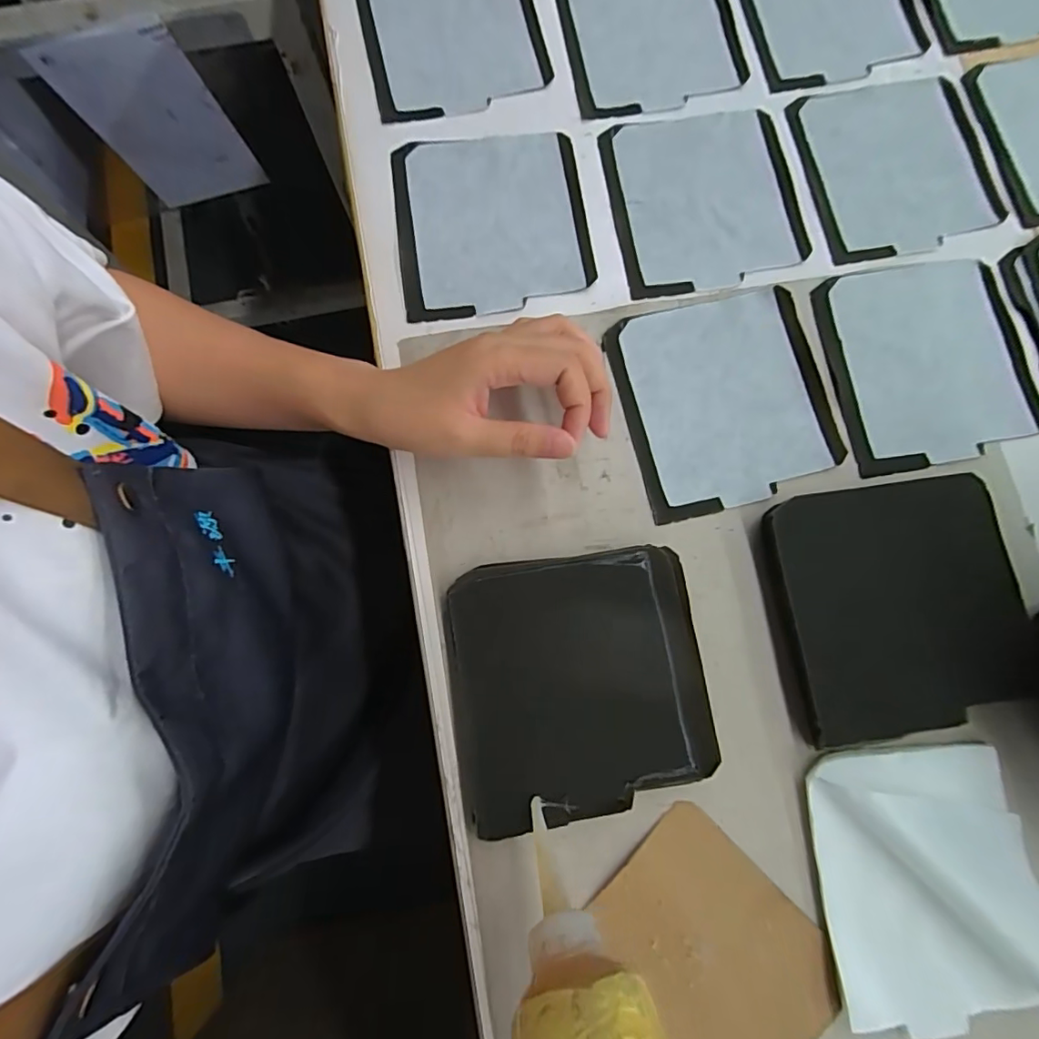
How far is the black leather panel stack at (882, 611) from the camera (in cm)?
29.8
